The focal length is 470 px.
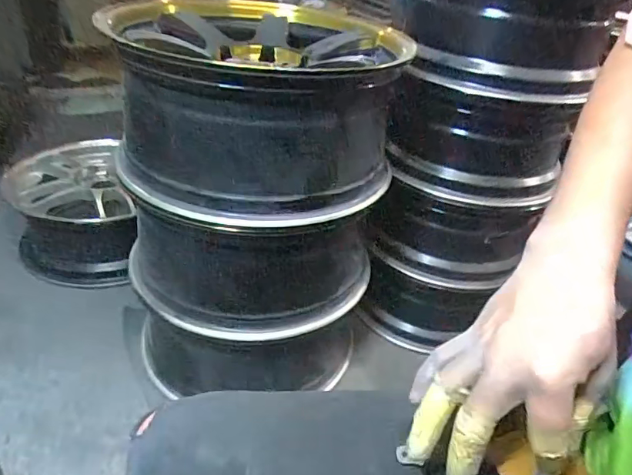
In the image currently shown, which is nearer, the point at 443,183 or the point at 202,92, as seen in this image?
the point at 202,92

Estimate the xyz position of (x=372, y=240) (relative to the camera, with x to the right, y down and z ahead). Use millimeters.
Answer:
(120, 6, 988)

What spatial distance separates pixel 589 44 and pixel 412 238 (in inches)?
18.07

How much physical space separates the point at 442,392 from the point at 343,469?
10.5 centimetres

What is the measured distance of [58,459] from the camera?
0.797 meters

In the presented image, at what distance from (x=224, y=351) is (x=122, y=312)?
0.311 m

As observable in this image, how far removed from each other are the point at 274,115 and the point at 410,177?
0.376 meters

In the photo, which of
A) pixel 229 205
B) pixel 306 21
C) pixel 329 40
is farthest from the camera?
pixel 306 21

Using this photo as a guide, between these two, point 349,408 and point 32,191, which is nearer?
point 349,408

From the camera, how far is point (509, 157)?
0.857 metres

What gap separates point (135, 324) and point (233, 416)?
72.2cm

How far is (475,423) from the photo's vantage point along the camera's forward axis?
0.921ft

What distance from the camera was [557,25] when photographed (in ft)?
2.397

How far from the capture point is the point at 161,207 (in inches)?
26.45

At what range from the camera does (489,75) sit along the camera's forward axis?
78.2 centimetres

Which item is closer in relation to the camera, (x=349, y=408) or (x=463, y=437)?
(x=463, y=437)

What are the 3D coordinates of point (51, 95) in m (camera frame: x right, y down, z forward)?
(-0.945, -0.506, 1.685)

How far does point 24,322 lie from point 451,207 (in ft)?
3.035

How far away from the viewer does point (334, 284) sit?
81.7 centimetres

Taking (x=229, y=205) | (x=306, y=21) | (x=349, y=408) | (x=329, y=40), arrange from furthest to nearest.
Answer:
(x=306, y=21), (x=329, y=40), (x=229, y=205), (x=349, y=408)

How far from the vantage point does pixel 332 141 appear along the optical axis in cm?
68.6

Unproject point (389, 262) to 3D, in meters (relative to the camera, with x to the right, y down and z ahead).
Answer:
(0.156, 0.054, 1.001)

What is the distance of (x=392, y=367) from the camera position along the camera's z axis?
1014mm
